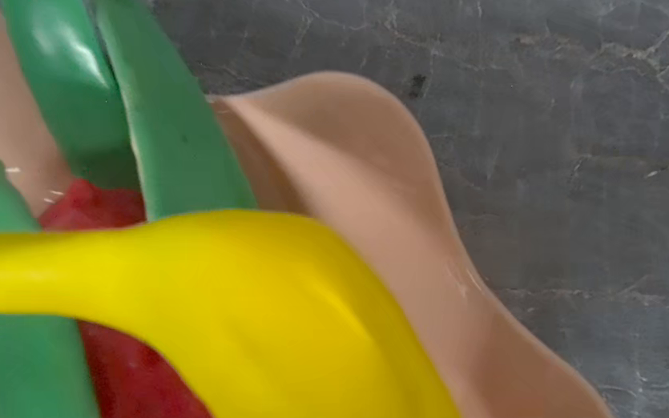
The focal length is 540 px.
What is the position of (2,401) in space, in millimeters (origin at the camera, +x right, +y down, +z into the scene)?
(-55, 31, 98)

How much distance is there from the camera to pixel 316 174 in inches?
5.65

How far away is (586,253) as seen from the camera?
18.4 centimetres

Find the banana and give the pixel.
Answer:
(306, 366)

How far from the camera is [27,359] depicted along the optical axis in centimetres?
10.0

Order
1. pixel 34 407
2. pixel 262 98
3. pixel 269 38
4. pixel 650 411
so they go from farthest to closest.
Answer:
1. pixel 269 38
2. pixel 650 411
3. pixel 262 98
4. pixel 34 407

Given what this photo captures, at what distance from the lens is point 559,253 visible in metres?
0.18

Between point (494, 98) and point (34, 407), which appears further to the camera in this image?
point (494, 98)

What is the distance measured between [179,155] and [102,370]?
4.8cm

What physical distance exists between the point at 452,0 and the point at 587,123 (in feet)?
0.22

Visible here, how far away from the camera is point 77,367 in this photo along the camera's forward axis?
4.03 inches

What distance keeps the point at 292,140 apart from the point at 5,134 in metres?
0.08

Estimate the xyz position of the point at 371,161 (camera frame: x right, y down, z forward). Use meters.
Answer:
(0.010, -0.010, 0.138)

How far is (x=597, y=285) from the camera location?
18.1 centimetres

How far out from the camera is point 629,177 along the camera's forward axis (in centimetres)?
18.7

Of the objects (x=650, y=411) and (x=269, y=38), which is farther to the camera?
(x=269, y=38)

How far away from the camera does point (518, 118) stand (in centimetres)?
19.5

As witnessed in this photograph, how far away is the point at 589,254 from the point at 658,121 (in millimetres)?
54
